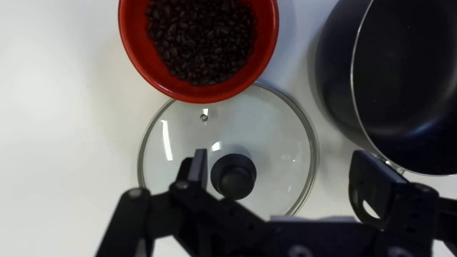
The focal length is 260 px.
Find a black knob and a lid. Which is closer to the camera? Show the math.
Black knob: pixel (234, 173), depth ≈ 31.5 cm
Lid: pixel (251, 127), depth ≈ 35.9 cm
Compare the depths: 31.5 < 35.9
Closer to the camera: black knob
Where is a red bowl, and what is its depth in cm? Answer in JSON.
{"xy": [176, 88], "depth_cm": 28.8}
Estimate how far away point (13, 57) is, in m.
0.30
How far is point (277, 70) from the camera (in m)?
0.34
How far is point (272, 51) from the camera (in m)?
0.28
